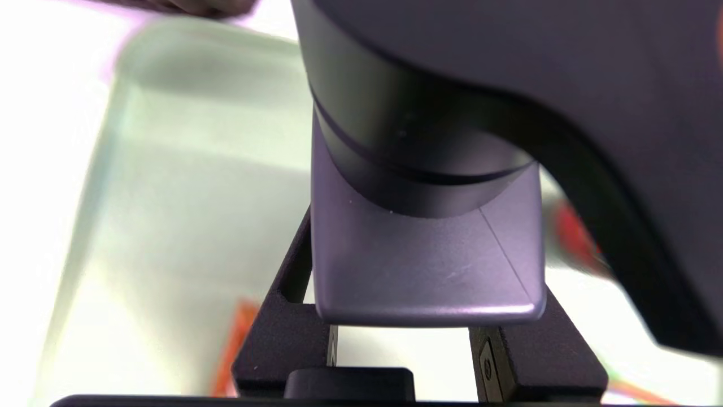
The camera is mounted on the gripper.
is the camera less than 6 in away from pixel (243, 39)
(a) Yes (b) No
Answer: b
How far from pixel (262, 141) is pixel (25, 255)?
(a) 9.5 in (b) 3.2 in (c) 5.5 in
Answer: c
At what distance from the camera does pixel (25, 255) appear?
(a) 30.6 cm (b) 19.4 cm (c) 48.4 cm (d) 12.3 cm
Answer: b
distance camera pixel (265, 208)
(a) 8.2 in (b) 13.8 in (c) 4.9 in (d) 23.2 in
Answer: a
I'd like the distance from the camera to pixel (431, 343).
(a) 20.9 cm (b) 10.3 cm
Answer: a
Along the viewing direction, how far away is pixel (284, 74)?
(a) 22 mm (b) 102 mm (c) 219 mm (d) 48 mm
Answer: c
